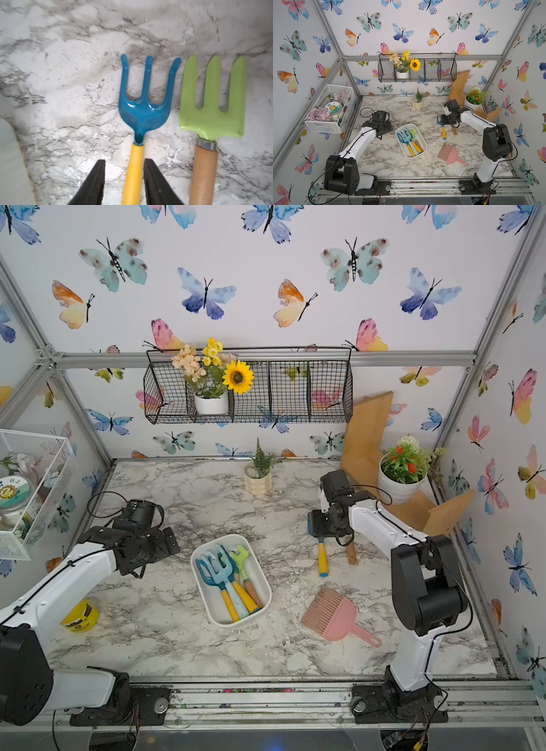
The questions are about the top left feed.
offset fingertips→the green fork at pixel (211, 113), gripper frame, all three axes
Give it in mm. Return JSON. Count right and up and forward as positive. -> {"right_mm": 108, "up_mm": 14, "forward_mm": 56}
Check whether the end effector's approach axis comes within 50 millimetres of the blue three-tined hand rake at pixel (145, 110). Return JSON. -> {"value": true}
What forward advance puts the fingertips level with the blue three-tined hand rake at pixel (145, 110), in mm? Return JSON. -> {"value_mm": 72}
